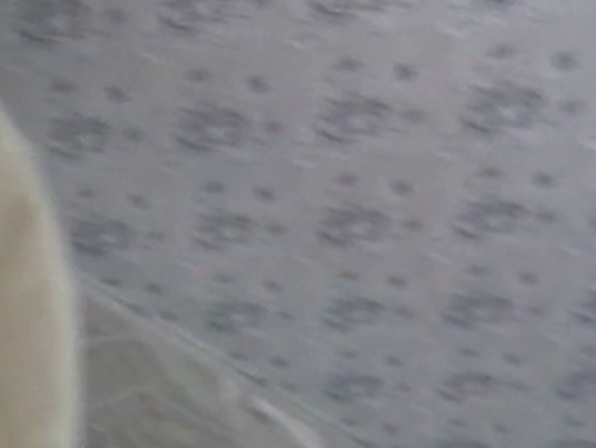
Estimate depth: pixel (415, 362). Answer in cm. Roughly 68.5 cm
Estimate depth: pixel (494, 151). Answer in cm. Roughly 54.1 cm
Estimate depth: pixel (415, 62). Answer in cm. Roughly 50.3 cm
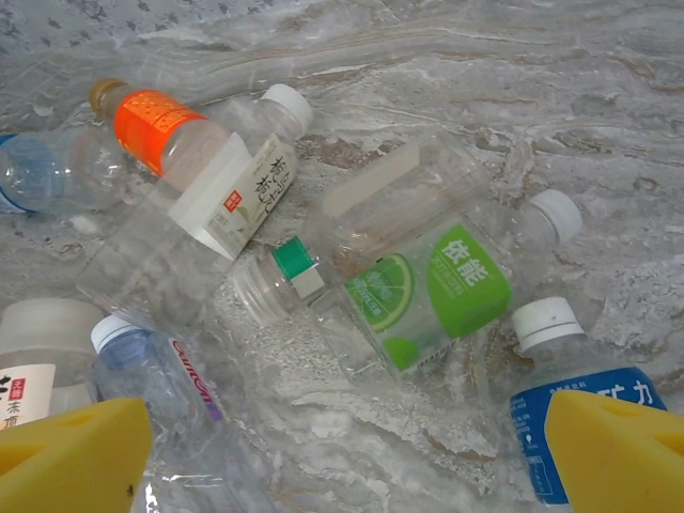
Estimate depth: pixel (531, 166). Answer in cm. Roughly 30.1 cm
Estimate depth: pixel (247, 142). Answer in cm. Roughly 28.9 cm
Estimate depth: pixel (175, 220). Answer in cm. Roughly 30.3 cm
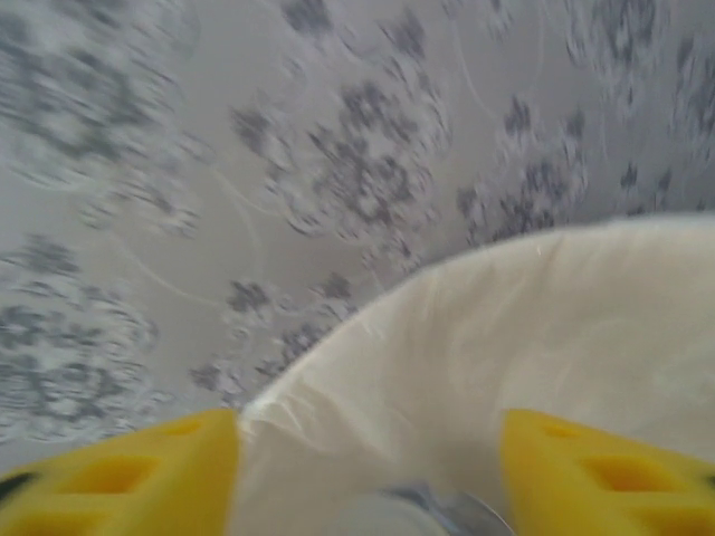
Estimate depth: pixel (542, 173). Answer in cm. Roughly 18.1 cm
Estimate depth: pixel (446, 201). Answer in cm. Roughly 16.5 cm
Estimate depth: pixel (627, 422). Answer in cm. Roughly 18.6 cm
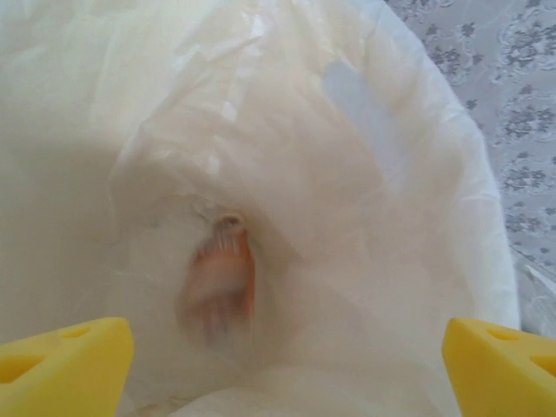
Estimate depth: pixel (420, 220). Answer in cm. Roughly 15.9 cm
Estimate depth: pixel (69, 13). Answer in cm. Roughly 17.6 cm
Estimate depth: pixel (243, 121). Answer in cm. Roughly 25.5 cm
